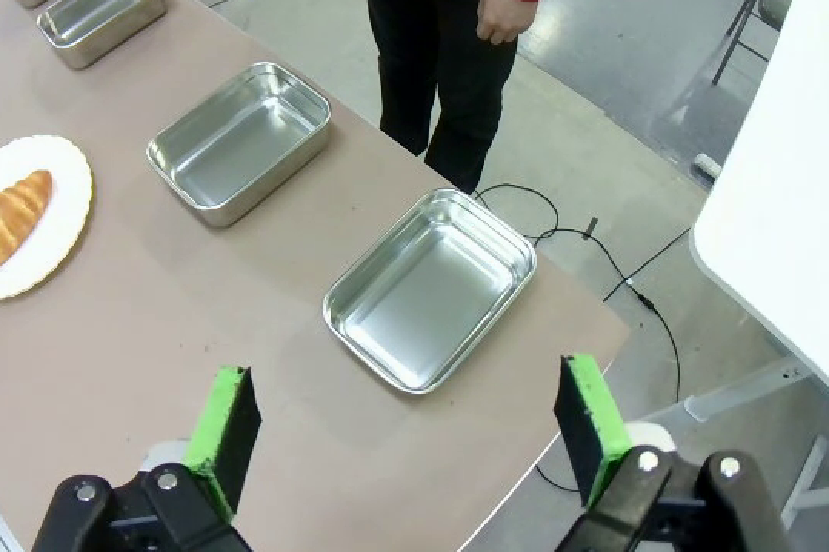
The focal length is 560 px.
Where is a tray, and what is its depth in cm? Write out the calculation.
Position in the image: (429, 288)
Endpoints: (380, 241), (483, 336)
Size in the image = √((483 - 380)² + (336 - 241)²) = 140 px
True size ≈ 13.0 cm
Depth = focal length · true size / size in the image = 560 · 13.0 / 140 = 52.0 cm
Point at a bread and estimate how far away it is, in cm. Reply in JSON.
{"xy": [13, 211], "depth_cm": 53.6}
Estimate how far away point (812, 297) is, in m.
0.540
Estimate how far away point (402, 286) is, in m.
0.547
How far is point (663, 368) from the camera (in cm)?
138.2
